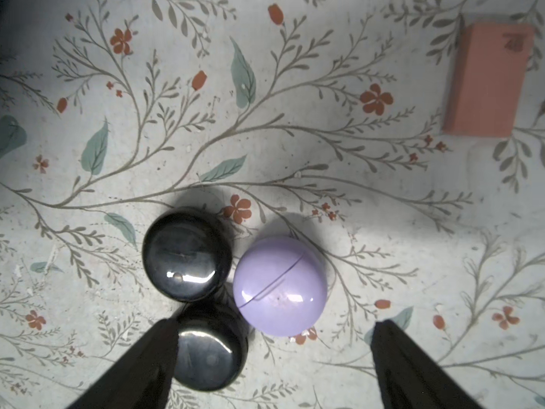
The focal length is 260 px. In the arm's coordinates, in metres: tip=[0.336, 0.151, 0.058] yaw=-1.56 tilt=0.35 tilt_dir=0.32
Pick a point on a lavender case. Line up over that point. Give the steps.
Lavender case: at (280, 285)
Going straight down, the gripper lands at: (286, 289)
Offset right in the image ≈ -0.003 m
Offset up in the image ≈ 0.002 m
Image right, in the arm's axes = (cos(yaw), sin(yaw)) = (cos(-1.56), sin(-1.56)) = (0.011, -1.000)
Image up, in the arm's axes = (-sin(yaw), cos(yaw)) = (1.000, 0.011)
Move = offset right * image right + offset up * image up = -0.003 * (0.011, -1.000) + 0.002 * (1.000, 0.011) = (0.002, 0.003) m
Goal = tip + move = (0.336, 0.151) + (0.002, 0.003) = (0.338, 0.154) m
Distance to move = sqrt(0.002^2 + 0.003^2) = 0.004 m
Lined up to begin with (within 0.02 m)? 0.004 < 0.02, so yes
